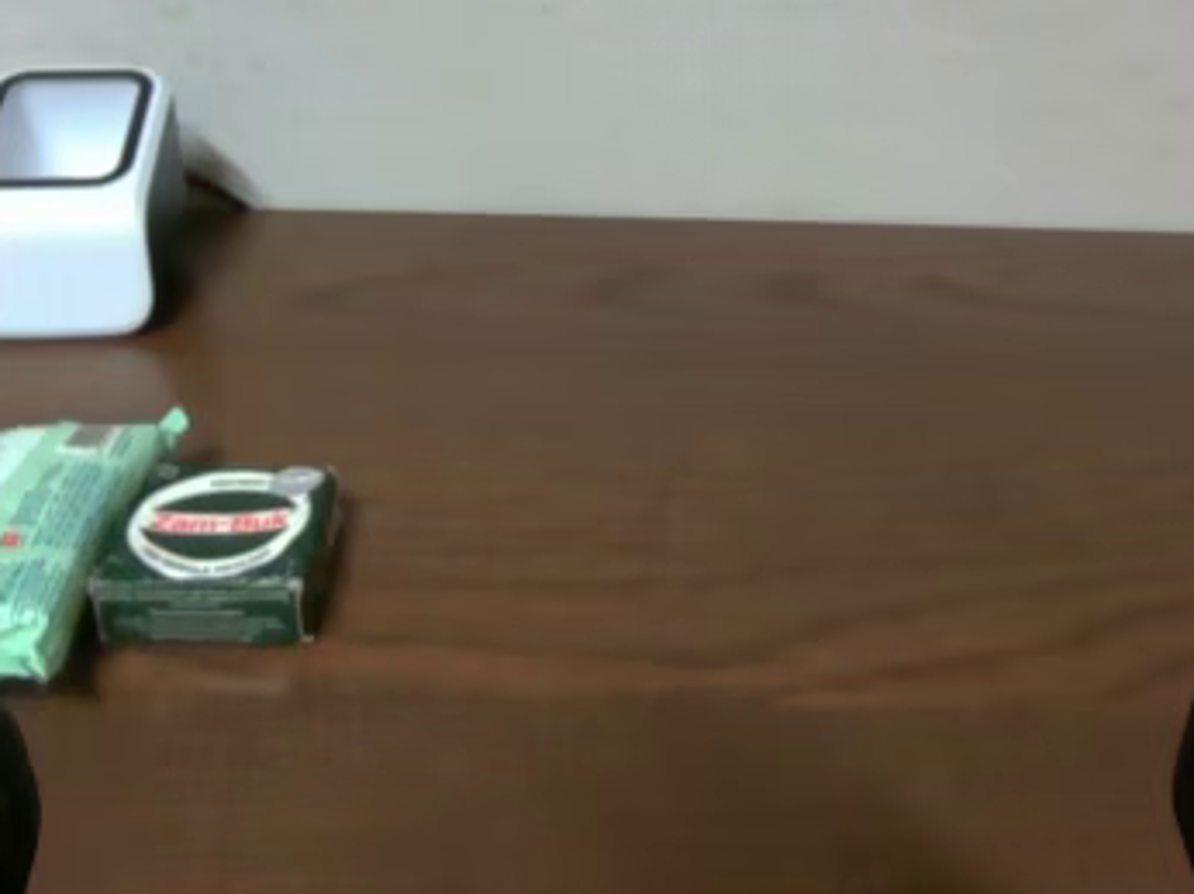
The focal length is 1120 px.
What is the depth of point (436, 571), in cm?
36.2
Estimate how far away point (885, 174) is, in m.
0.600
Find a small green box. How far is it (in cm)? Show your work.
Location: (208, 571)
Edge pixels: (105, 555), (329, 555)
Size in pixels = 329 - 105 = 224 px
Physical size: about 6.4 cm
Distance = focal length * physical size / size in pixels = 1120 * 6.4 / 224 = 32.0 cm
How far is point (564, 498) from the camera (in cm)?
39.6
